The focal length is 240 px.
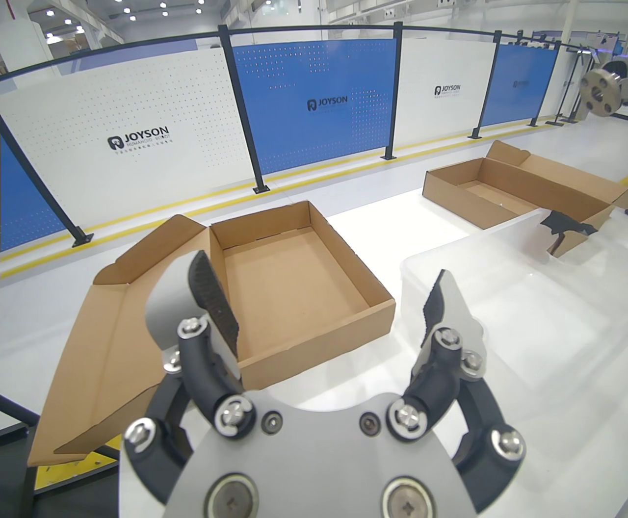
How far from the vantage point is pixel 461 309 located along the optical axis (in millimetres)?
94

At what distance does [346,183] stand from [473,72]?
1.838 m

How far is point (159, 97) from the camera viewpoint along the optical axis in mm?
1453

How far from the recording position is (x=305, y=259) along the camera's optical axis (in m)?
0.467

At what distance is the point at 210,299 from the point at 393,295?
0.336 metres

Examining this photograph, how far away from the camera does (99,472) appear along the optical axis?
0.592 metres

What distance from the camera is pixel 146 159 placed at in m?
1.603

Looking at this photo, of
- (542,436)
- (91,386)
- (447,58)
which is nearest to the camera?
(542,436)

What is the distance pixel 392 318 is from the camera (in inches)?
12.14

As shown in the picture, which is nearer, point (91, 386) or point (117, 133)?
point (91, 386)

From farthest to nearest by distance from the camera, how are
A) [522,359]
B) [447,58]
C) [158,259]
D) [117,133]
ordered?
[447,58] → [117,133] → [158,259] → [522,359]

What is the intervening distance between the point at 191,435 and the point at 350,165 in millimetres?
2345

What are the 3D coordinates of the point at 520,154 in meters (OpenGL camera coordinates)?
(0.648, 0.330, -0.697)

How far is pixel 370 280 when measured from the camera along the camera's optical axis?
346 millimetres

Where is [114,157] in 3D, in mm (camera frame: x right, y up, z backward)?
(-1358, 691, -1515)

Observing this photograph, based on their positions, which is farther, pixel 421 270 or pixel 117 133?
pixel 117 133

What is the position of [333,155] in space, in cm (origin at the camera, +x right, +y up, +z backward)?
(18.1, 98.4, -220.5)

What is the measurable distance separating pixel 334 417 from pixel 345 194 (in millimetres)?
1929

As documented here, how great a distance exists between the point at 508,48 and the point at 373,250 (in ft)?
11.183

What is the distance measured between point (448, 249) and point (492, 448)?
0.974 ft

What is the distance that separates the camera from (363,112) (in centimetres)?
206.6

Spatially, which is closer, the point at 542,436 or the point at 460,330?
the point at 460,330

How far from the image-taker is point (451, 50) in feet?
6.610
